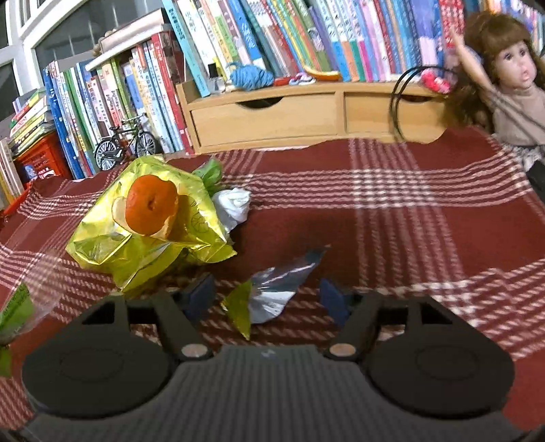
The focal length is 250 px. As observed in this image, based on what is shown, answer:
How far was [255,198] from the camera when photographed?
25.8 centimetres

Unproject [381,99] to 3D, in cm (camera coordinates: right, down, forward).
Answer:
(16.3, -17.3, 31.9)

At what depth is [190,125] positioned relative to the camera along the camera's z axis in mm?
394

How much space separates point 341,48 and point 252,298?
349mm

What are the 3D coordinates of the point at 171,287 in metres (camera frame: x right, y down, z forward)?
(-0.076, 0.054, 0.181)

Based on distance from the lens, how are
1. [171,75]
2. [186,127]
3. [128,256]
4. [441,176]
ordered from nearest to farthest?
[128,256]
[441,176]
[171,75]
[186,127]

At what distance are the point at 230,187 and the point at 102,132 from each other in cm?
38.1

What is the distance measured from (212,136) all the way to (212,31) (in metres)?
0.19

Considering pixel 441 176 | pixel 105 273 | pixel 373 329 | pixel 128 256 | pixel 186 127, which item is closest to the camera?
pixel 373 329

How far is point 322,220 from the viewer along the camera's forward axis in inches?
8.50

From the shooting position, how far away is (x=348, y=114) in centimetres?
34.6

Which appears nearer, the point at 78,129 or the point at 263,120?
the point at 263,120

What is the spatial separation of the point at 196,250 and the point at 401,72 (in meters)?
0.38

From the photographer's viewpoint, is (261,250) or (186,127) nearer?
(261,250)

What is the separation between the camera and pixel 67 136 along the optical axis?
41.4 centimetres

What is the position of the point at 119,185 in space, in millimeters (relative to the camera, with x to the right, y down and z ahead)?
(-130, -27, 191)

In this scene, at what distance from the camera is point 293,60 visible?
0.36 meters

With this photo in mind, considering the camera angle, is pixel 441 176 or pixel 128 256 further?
pixel 441 176

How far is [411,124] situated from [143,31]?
1.574 ft

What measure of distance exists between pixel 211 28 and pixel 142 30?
0.13 metres

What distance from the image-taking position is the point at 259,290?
6.01 inches

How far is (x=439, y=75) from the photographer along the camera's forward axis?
0.28m

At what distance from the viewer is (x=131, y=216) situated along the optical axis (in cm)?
15.1
